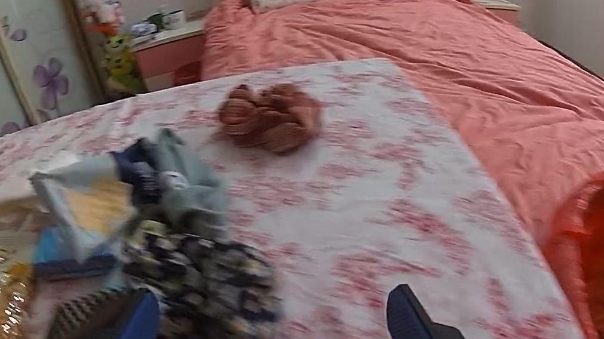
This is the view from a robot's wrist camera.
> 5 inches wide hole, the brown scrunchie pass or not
yes
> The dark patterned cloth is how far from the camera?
5.9 inches
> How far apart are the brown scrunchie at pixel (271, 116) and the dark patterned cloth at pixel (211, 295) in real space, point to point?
7.2 inches
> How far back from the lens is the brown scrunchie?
11.5 inches
